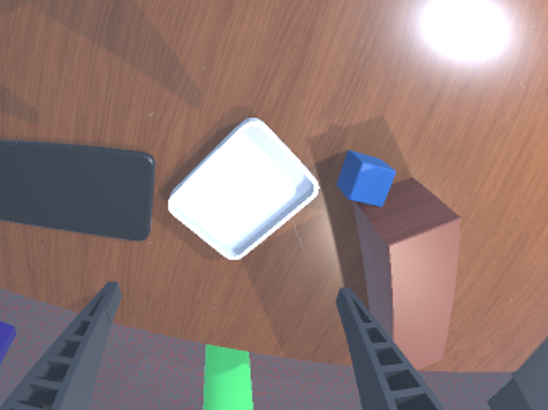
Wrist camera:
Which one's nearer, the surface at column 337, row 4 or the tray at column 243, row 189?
The surface at column 337, row 4 sits closer.
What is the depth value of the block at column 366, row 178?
8.8 inches.
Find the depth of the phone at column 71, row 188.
Depth: 8.5 inches.
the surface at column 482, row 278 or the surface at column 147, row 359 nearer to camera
That would be the surface at column 482, row 278.
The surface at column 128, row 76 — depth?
7.8 inches.
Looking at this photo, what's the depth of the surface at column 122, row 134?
Looks like 8.5 inches.
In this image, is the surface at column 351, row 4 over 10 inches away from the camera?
no
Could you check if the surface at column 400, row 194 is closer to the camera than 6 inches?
no
